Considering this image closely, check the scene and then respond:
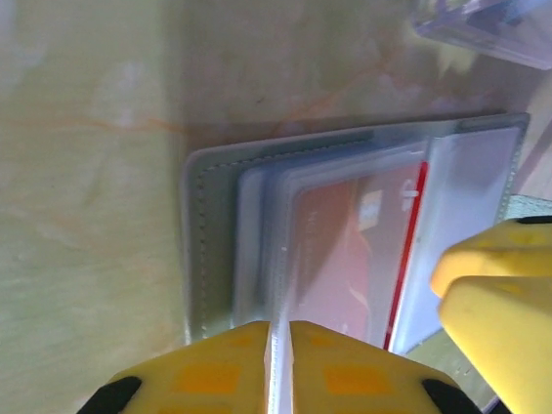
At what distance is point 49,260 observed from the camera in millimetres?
70

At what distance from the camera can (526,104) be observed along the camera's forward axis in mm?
170

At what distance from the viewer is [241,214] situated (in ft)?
0.288

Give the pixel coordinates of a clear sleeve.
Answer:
(280, 328)

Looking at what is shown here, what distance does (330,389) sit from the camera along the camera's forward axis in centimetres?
6.3

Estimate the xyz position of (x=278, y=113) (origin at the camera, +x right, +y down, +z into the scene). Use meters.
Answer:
(0.001, -0.022, 0.089)

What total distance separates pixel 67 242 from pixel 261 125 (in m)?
0.046

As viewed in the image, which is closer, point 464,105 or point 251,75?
point 251,75

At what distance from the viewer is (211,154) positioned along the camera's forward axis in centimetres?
8.2

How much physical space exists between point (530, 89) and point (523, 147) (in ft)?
0.097

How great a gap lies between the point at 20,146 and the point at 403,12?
9.6 cm

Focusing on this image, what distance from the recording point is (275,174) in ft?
0.281

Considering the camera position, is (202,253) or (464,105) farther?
(464,105)

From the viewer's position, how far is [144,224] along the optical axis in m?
0.079

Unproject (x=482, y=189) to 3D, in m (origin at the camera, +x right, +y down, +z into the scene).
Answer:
(0.086, -0.007, 0.159)

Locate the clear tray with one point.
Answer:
[490, 20]

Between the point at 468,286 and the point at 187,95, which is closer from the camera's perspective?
the point at 187,95

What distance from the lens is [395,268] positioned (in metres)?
0.133
